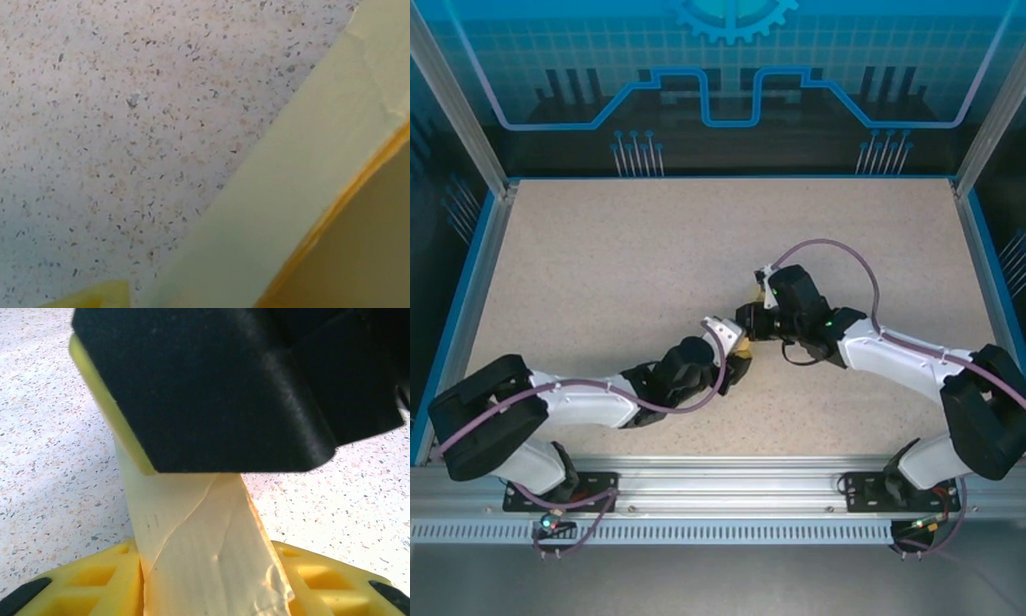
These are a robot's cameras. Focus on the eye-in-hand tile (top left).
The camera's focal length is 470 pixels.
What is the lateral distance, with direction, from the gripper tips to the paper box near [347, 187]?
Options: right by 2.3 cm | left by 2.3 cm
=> right by 2.3 cm
